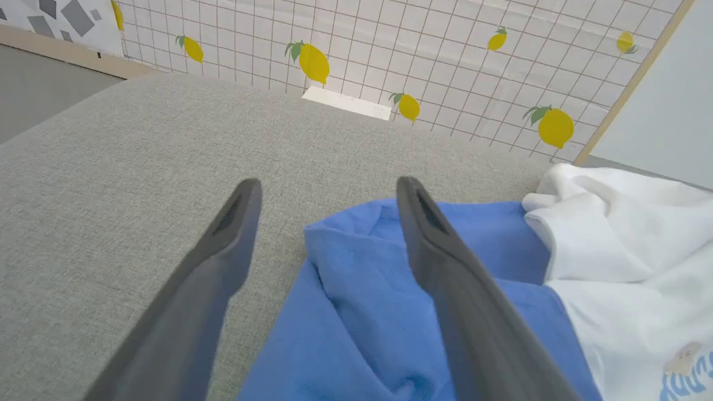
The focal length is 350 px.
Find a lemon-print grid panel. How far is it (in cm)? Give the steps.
Position in the image: (393, 16)
Endpoints: (121, 42), (657, 42)
Span in the image = 657 - 121 = 536 px
Physical span ≈ 120.9 cm
Distance = focal length · physical span / span in the image = 350 · 120.9 / 536 = 78.9 cm
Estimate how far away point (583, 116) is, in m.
0.719
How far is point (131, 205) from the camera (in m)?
0.208
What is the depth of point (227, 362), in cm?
14.9
